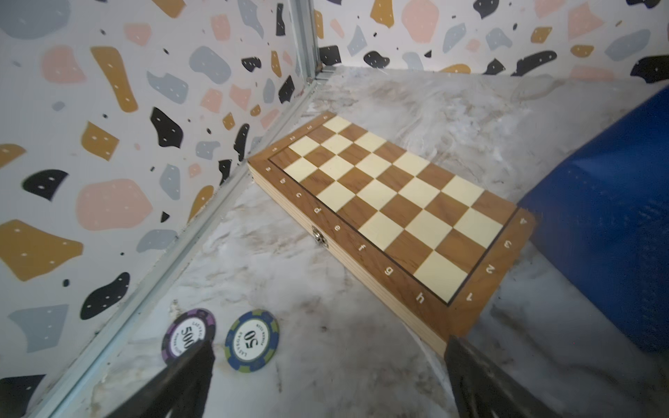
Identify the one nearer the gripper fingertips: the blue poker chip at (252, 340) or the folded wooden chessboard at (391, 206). The blue poker chip
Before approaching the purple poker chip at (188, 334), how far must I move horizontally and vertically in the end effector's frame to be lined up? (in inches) 4.3 inches to the left / 2.7 inches down
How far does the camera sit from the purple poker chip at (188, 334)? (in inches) 7.1 inches
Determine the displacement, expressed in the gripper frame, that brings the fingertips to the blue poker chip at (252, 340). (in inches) 2.3 inches to the left / 2.6 inches down / 2.1 inches forward
